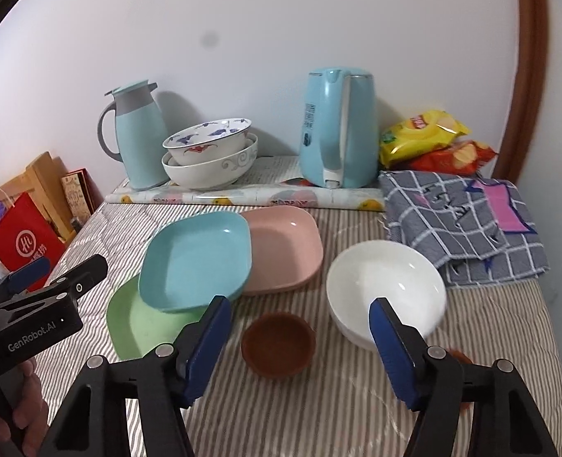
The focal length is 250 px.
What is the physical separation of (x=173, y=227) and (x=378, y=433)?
34.4 centimetres

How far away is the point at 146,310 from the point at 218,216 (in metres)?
0.163

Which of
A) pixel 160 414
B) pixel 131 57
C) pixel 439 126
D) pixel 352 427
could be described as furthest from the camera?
pixel 131 57

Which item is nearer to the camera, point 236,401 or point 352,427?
point 352,427

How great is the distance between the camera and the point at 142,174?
50.0cm

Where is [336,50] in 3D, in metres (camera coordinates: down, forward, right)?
(-0.347, 0.397, 0.099)

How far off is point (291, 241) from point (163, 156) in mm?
362

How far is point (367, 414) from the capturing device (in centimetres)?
18.2

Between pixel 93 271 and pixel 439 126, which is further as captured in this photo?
pixel 439 126

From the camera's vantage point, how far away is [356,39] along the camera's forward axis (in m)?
0.372

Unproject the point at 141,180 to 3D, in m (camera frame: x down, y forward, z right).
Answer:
(-0.109, 0.508, -0.317)

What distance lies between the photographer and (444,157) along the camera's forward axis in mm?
351

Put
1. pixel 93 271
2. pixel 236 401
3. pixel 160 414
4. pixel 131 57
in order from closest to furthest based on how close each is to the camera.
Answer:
1. pixel 160 414
2. pixel 93 271
3. pixel 236 401
4. pixel 131 57

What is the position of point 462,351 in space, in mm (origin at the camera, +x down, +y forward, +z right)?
(138, 205, 202)

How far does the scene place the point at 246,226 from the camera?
0.302 metres

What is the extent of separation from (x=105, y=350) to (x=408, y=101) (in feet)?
2.241

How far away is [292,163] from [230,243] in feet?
0.929

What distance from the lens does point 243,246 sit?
28.8 cm

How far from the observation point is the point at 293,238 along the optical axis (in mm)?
367

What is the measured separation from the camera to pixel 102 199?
0.774 m

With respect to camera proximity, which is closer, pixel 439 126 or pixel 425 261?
pixel 425 261

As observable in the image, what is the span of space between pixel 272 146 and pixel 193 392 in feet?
1.812

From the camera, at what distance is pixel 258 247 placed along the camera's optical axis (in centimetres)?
36.1
